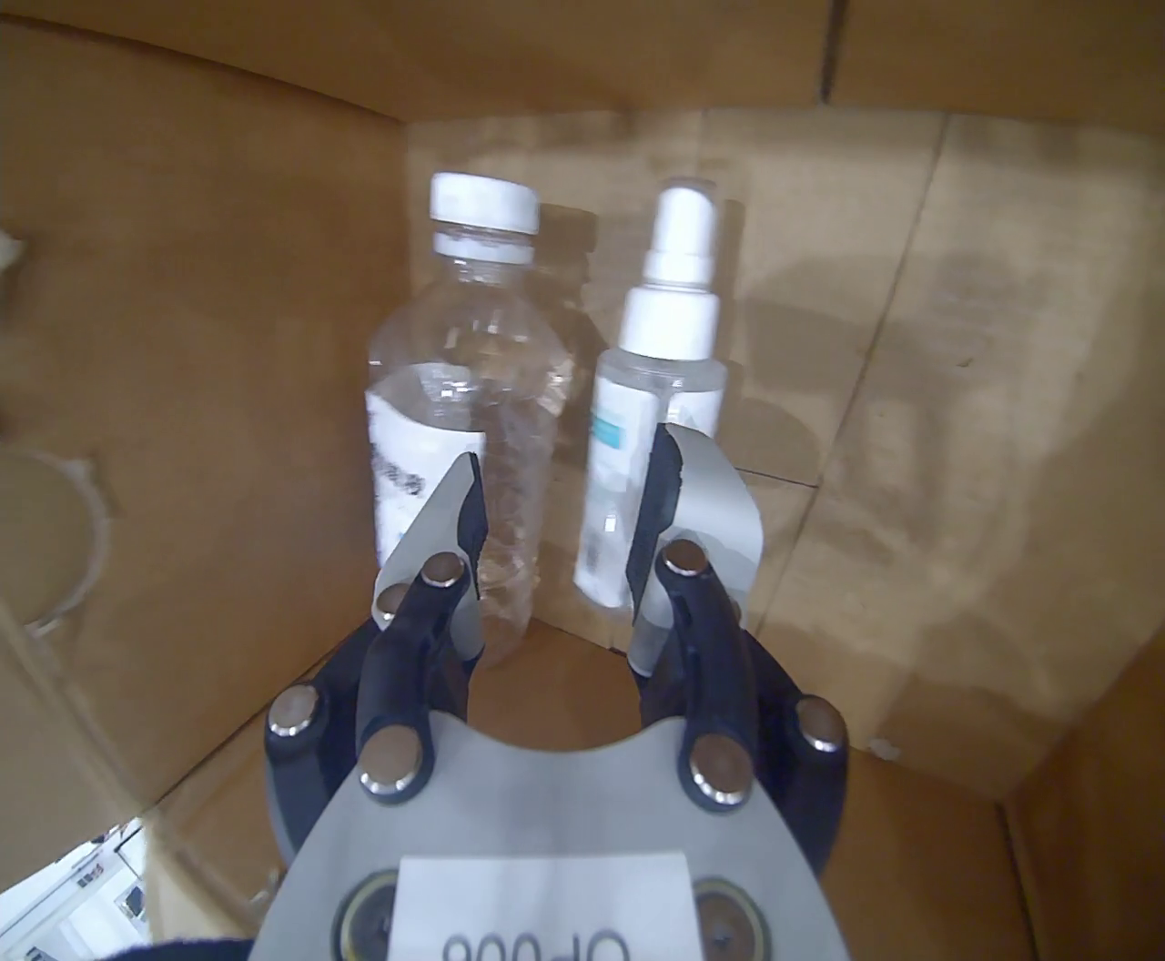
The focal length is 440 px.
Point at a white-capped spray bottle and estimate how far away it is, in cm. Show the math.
Pixel: (661, 375)
Edge pixels: (595, 382), (719, 407)
Apparent size = √((719 - 595)² + (407 - 382)²) = 126 px
True size ≈ 3.6 cm
Depth = focal length · true size / apparent size = 440 · 3.6 / 126 = 12.6 cm
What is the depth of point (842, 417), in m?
0.134
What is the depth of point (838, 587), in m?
0.153
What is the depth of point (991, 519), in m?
0.124
